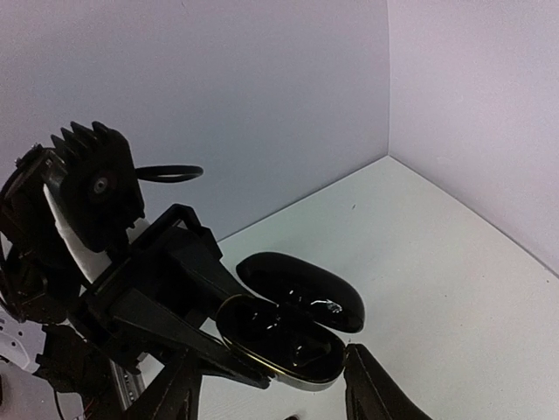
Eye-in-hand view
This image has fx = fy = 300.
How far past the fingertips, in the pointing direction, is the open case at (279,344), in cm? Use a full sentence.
Looking down the gripper's axis, the fingertips are behind the open case at (279,344) by 1.1 cm.

